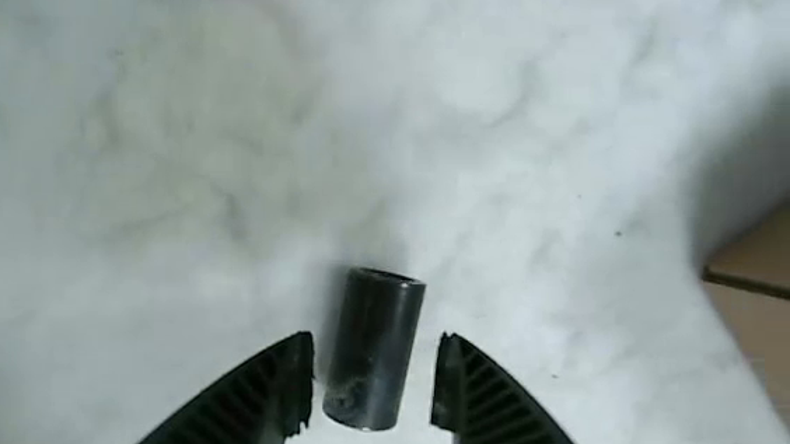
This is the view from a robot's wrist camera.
The black sleeve — how wide is it in reality?
Answer:
0.017 metres
I want to know how far the black sleeve is from the camera.
1. 0.136 metres
2. 0.080 metres
3. 0.047 metres
Answer:
1
In the real world, how long is the black sleeve?
1. 0.035 metres
2. 0.070 metres
Answer:
1
